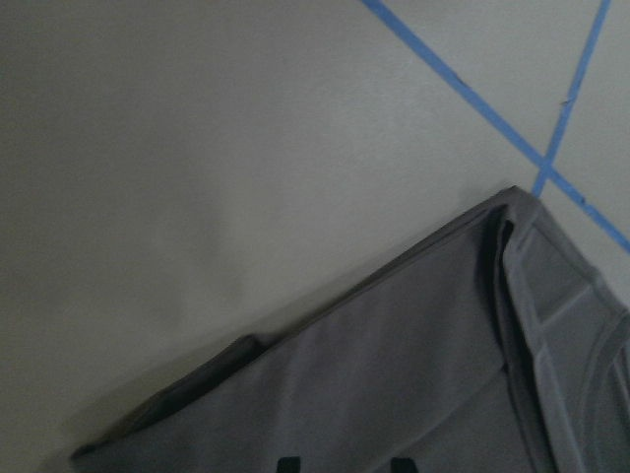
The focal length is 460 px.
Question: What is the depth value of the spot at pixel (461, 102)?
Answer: 288 mm

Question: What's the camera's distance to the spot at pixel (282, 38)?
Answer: 239 mm

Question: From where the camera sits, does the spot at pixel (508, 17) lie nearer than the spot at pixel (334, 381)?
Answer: No

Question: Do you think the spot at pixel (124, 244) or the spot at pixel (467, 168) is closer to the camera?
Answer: The spot at pixel (124, 244)

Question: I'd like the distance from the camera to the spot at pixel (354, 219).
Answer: 257 mm

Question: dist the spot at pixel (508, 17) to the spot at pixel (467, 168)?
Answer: 111 mm

